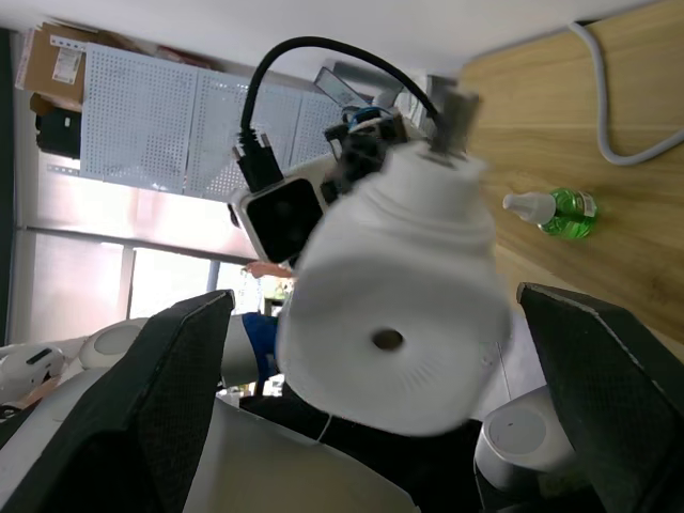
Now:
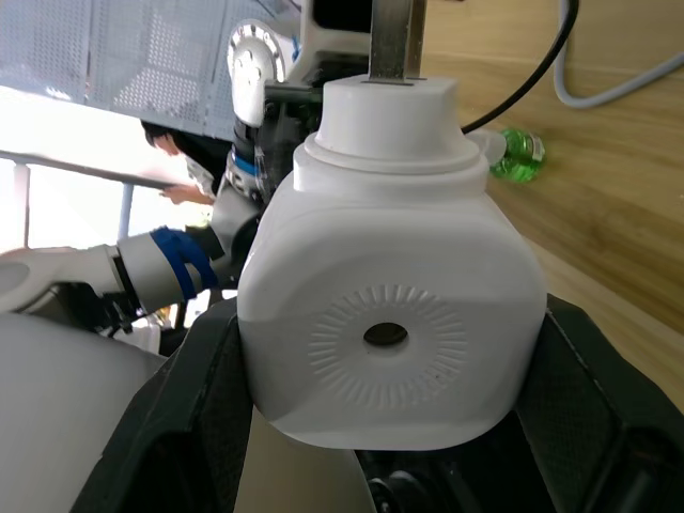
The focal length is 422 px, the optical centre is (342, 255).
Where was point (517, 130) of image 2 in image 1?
[567, 190]
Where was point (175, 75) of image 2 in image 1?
hidden
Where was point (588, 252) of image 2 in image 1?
[653, 304]
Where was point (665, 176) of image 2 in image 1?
out of view
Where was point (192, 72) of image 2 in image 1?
hidden
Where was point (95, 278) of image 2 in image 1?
hidden
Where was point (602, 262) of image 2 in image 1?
[669, 313]
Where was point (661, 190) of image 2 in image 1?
out of view
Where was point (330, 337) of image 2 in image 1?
moved
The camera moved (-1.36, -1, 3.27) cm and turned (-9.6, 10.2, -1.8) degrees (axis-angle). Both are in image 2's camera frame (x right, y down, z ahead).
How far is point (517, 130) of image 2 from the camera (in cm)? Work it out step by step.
Same point in image 1: (567, 190)
Lens distortion: small
Without the rotation = (567, 190) rotated by (9.6, -10.2, 1.8) degrees = (487, 129)
Shift in x = 487 - 517 = -30 px
Pixels from centre = 487 - 342 = 145 px
Depth = (focal length * move right - pixels from centre * move ahead) / shift = (422 * (-1.36) - 145 * 3.27) / (-30) = (-573.92 - 474.15) / (-30) = -1048.07 / (-30) = 34.9 cm
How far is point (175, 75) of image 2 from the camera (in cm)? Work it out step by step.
Same point in image 1: hidden, so can't triangulate
Depth by eye ~ 124.7 cm
